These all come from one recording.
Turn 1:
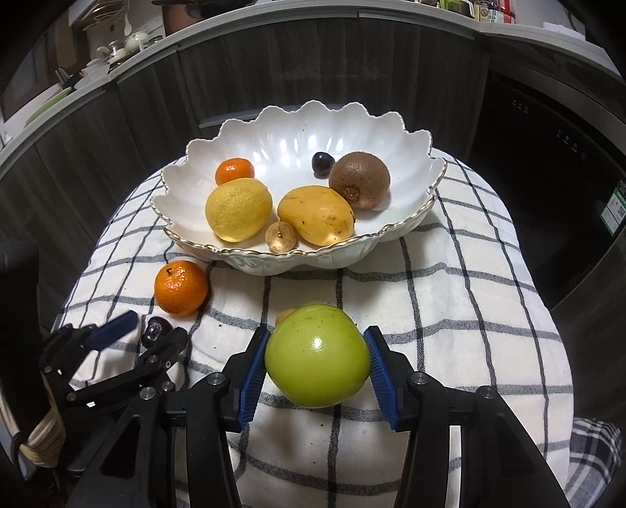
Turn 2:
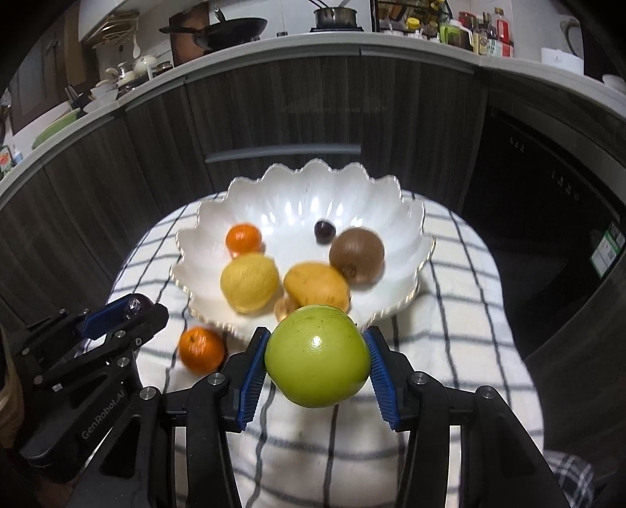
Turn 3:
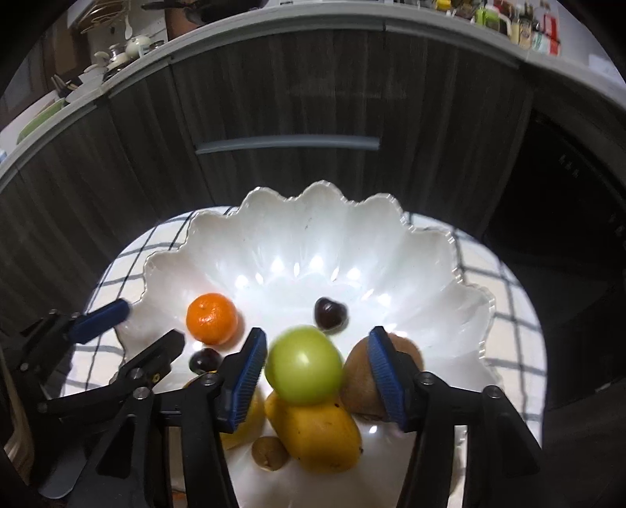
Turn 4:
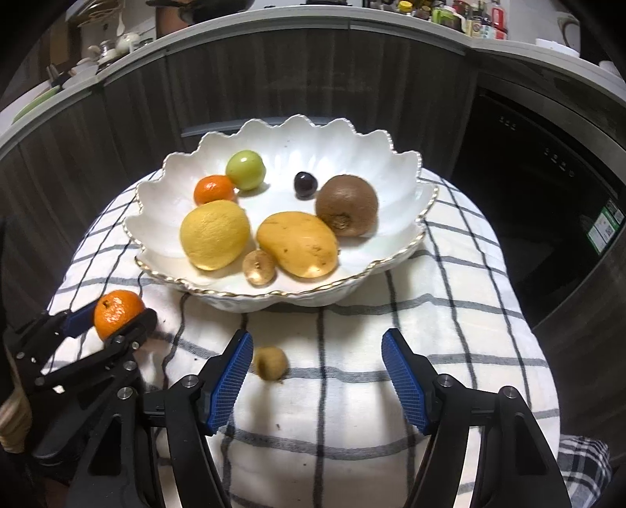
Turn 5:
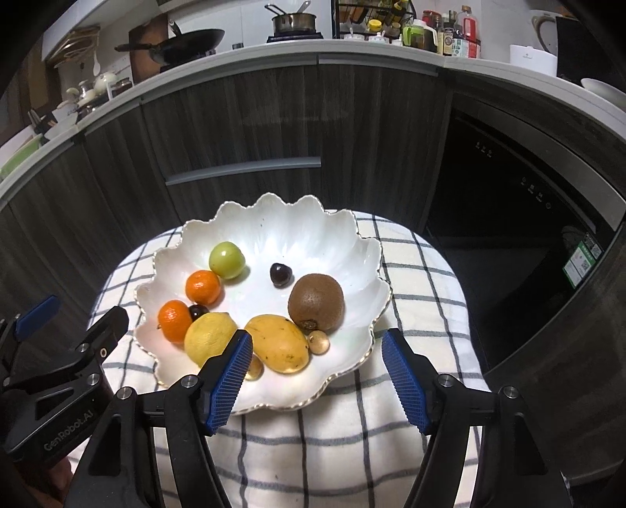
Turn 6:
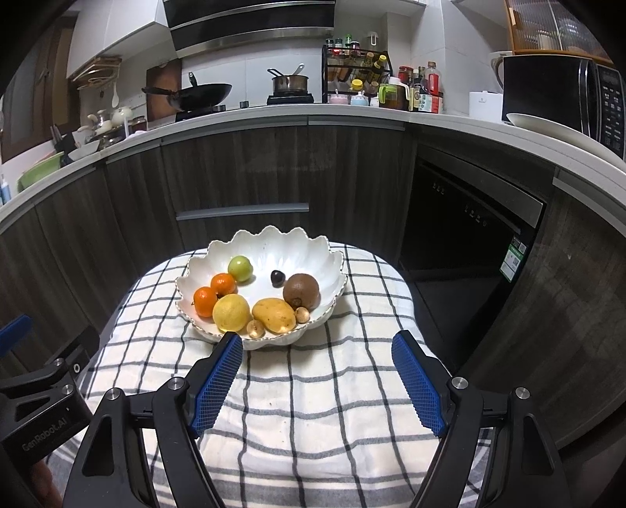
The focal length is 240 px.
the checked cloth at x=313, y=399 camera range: 276 millimeters.
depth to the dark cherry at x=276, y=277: 434 millimeters.
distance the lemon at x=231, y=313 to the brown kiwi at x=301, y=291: 111 millimeters.
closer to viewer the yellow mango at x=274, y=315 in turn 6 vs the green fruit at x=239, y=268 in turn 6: The yellow mango.
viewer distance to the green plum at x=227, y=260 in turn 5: 288 millimeters.
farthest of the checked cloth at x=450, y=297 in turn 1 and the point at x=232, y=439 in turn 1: The checked cloth at x=450, y=297 in turn 1.
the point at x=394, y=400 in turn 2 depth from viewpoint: 66 millimeters.
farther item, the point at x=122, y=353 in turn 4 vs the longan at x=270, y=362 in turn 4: The longan at x=270, y=362 in turn 4.
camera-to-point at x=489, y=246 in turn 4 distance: 235 millimeters.
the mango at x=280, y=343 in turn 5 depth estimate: 216 millimeters.
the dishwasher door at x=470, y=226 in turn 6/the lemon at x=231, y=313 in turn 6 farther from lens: The dishwasher door.
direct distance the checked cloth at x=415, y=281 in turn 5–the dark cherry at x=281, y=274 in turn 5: 179 millimeters.
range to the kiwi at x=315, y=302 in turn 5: 231 millimeters.
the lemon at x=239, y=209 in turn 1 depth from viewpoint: 182 millimeters.
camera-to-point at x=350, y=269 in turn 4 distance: 188 millimeters.
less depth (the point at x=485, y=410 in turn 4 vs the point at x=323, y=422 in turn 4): The point at x=485, y=410 in turn 4.
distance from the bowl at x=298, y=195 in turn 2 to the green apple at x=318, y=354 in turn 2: 310 millimeters.
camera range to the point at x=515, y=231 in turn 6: 352 millimeters.
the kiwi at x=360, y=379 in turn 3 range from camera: 133 millimeters.
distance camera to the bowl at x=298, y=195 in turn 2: 360 millimeters.
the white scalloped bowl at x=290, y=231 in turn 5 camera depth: 344 millimeters.
